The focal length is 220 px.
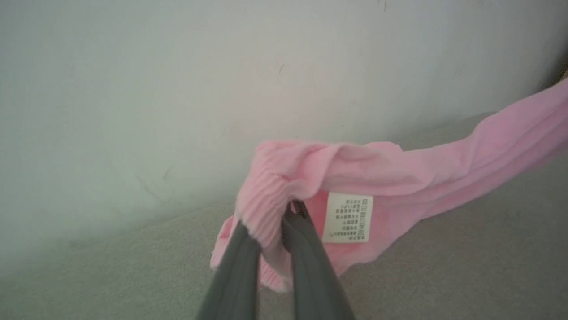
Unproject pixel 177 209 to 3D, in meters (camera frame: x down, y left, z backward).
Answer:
(0.087, 0.188, -0.380)

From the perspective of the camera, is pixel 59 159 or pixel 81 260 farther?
pixel 59 159

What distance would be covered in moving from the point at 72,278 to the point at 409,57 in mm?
579

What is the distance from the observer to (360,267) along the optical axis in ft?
0.674

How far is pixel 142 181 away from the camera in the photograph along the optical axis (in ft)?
1.062

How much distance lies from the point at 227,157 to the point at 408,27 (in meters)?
0.374

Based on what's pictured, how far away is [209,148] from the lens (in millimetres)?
341

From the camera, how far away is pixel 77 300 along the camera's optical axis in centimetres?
18.6

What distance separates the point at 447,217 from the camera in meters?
0.257

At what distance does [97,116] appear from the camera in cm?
25.3

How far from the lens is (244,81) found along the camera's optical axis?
0.306 metres

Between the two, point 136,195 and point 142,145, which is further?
point 136,195

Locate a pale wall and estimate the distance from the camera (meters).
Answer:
[175,88], 0.274 meters

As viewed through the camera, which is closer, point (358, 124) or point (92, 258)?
point (92, 258)

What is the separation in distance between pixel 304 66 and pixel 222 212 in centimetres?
24.0

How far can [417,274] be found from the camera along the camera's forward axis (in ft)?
0.645

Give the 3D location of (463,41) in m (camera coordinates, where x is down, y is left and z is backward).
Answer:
(-0.241, -0.363, -0.437)

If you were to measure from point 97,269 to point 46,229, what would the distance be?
177 mm
